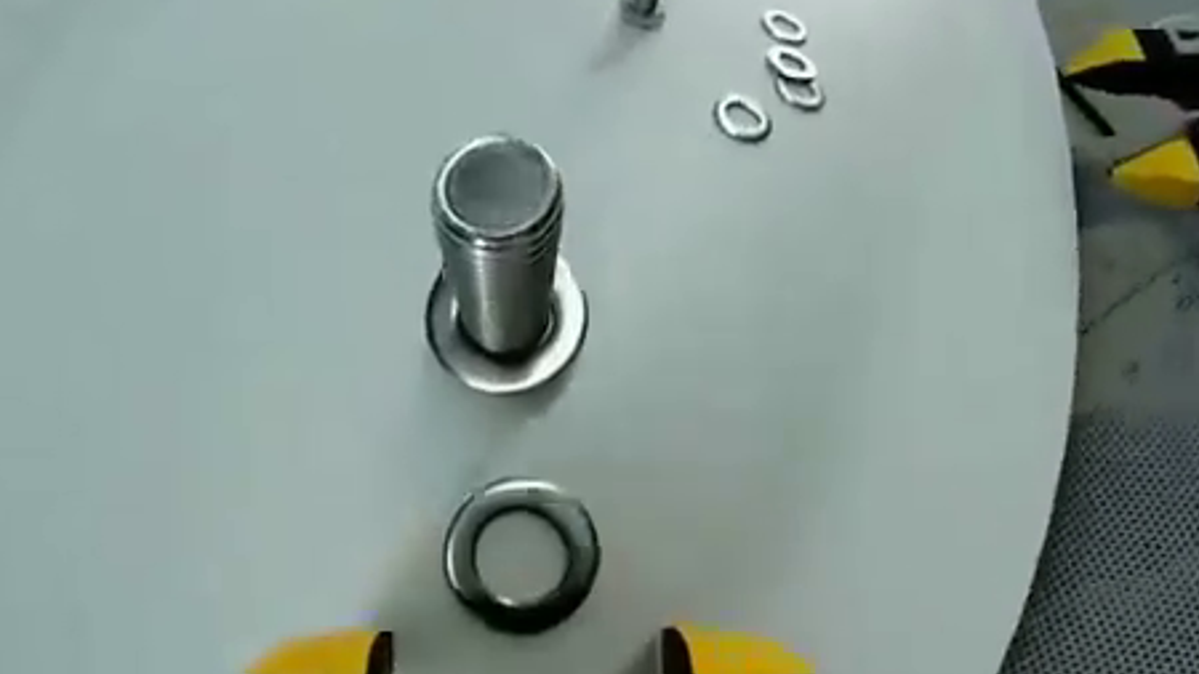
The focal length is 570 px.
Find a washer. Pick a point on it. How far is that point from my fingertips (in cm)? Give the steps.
Where the fingertips would meet: at (506, 603), depth ≈ 12.4 cm
Washer: at (534, 496), depth ≈ 13.2 cm
Forward = object depth − fingertip depth = 13.2 − 12.4 = 0.8 cm
Right of the fingertips ≈ 0.6 cm
Down from the fingertips ≈ -2.4 cm
Straight-line distance = √(forward² + right² + down²) = √(0.8² + 0.6² + (-2.4)²) = 2.6 cm
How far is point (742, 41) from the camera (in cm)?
16.6
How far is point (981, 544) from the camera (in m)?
0.127
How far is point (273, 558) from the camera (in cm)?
12.9
